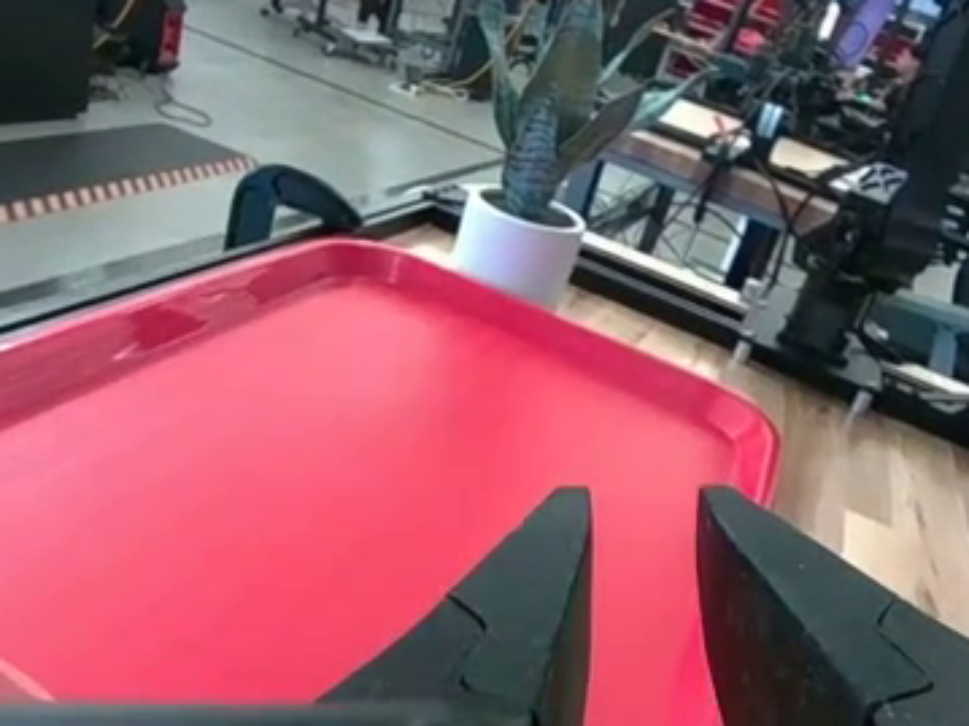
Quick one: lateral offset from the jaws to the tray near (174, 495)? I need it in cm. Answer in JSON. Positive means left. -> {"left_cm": 18.2}
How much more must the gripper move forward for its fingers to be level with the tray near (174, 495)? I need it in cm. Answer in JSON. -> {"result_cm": 23.6}
